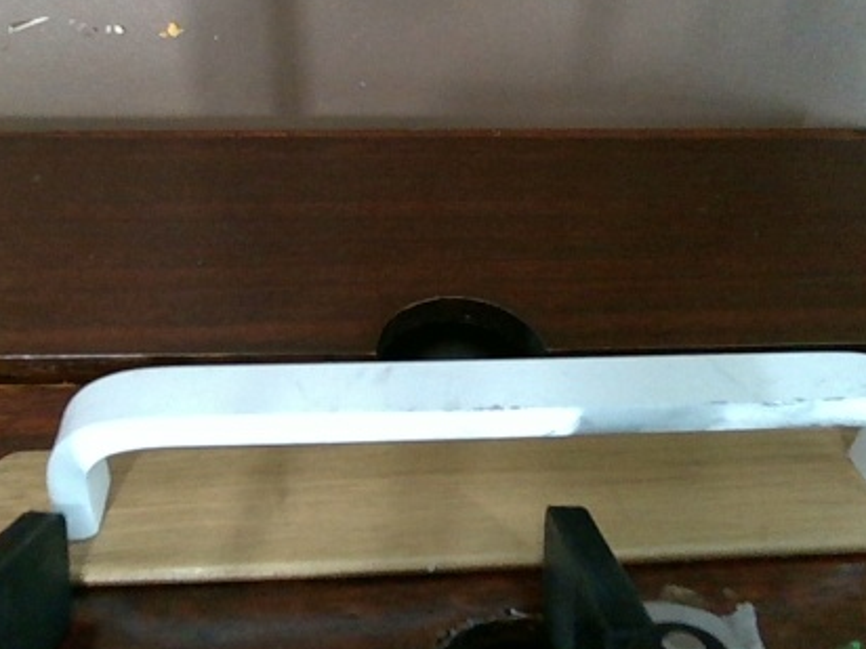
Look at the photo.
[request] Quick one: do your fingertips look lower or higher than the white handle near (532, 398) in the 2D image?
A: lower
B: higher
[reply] A
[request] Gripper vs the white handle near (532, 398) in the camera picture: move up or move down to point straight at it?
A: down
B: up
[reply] B
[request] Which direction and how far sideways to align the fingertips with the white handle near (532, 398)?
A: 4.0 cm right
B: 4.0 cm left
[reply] A
